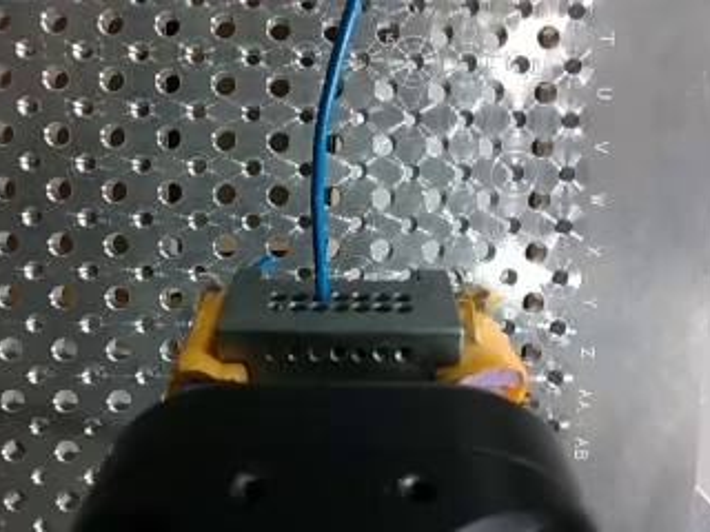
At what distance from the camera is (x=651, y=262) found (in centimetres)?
27.0

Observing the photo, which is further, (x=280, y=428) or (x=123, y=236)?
(x=123, y=236)

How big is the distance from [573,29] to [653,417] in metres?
0.158

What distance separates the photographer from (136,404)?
0.843 ft

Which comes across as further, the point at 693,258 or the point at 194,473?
the point at 693,258

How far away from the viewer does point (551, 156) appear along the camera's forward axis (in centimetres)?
26.3

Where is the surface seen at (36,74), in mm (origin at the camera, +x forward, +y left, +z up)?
(241, 116, 70)

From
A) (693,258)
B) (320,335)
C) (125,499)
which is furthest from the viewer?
(693,258)

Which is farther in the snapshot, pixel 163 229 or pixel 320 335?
pixel 163 229

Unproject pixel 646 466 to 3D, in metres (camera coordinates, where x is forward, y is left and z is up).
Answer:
(0.278, -0.120, -0.083)

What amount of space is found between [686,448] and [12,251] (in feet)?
0.916

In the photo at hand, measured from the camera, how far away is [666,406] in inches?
10.87

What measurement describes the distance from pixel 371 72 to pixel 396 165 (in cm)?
3.6

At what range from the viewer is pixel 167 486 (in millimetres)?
76

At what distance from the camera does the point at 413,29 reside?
253mm

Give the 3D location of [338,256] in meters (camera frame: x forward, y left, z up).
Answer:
(0.258, 0.007, 0.004)

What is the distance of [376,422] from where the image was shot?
84 mm

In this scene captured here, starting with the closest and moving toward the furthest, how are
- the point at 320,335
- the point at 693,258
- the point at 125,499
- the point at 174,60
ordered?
the point at 125,499 < the point at 320,335 < the point at 174,60 < the point at 693,258

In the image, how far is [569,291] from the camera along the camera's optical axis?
26.8 cm

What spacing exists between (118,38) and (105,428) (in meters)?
0.148

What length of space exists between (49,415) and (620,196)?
0.238 meters

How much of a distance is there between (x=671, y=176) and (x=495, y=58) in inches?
3.31

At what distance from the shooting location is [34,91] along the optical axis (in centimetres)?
24.2
